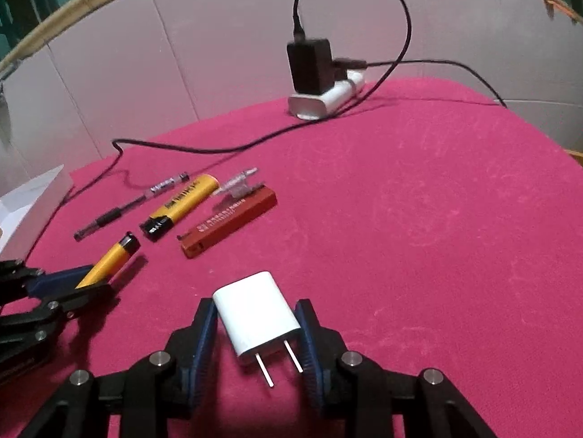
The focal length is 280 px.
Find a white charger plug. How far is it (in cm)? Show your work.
Pixel: (259, 320)
Endpoints: (232, 343), (294, 316)
Apparent size = √((294 − 232)² + (343 − 316)²) = 68 px
Real size ≈ 2.6 cm
Depth = focal length × real size ÷ apparent size = 280 × 2.6 ÷ 68 = 10.7 cm
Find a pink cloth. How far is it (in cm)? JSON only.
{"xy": [438, 232], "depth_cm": 15.5}
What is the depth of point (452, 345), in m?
0.106
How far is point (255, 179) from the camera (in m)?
0.251
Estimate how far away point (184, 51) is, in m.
0.337
